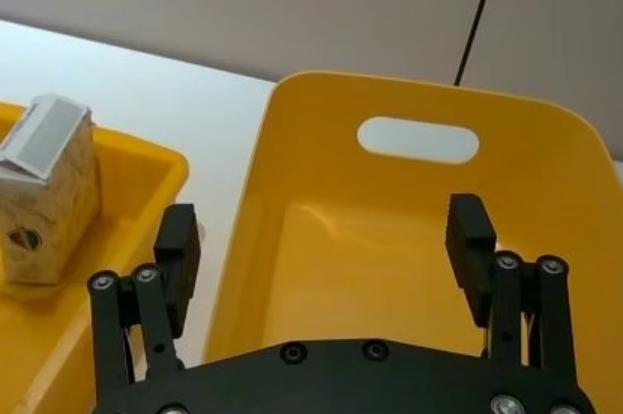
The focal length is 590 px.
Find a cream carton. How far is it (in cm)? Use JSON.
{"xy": [45, 191], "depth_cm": 30.7}
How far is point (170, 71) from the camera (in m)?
0.551
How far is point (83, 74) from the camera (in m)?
0.535
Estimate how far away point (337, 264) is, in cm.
40.6
